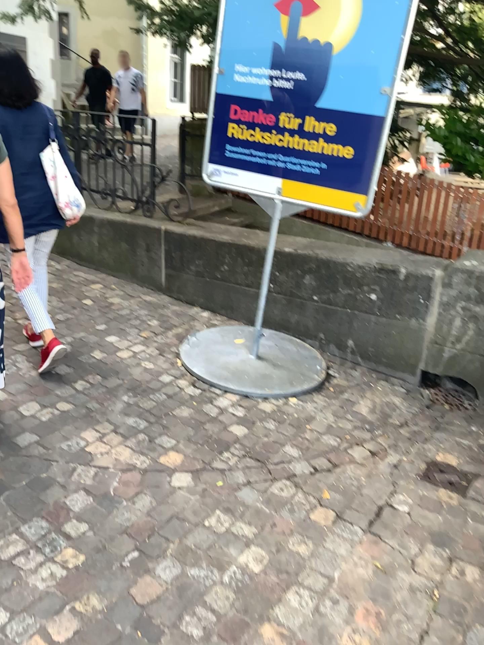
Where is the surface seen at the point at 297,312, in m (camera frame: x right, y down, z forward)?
(0.40, -0.02, 3.79)

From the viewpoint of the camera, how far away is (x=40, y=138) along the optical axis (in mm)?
2795

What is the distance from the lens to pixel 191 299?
4.21 m

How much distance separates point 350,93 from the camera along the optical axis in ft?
8.96

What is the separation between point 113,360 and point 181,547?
1.51 m

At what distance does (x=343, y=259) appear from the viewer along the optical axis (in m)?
3.52

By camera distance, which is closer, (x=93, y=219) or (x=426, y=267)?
(x=426, y=267)

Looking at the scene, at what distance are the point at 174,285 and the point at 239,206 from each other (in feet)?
2.86

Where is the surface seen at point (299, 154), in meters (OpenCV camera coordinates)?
(0.32, -0.89, 2.95)

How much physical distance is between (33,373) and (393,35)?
2532mm

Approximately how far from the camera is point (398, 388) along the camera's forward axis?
3.34 m

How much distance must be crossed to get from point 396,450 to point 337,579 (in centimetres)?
95

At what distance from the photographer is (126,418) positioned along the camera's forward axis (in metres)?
2.66

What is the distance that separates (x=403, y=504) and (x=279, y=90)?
217cm

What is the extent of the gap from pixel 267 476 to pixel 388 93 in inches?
76.1

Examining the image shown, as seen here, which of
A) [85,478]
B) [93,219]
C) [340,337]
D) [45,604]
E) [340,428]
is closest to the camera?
[45,604]

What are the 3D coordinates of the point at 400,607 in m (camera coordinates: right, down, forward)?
(0.52, 0.94, 1.74)

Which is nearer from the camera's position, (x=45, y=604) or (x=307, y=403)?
(x=45, y=604)

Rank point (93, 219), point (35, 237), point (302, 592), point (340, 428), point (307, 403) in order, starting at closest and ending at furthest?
point (302, 592)
point (35, 237)
point (340, 428)
point (307, 403)
point (93, 219)

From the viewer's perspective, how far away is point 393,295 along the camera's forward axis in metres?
3.40

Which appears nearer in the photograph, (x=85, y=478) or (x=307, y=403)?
(x=85, y=478)

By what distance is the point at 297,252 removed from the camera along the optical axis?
145 inches

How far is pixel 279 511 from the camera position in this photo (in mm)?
2141
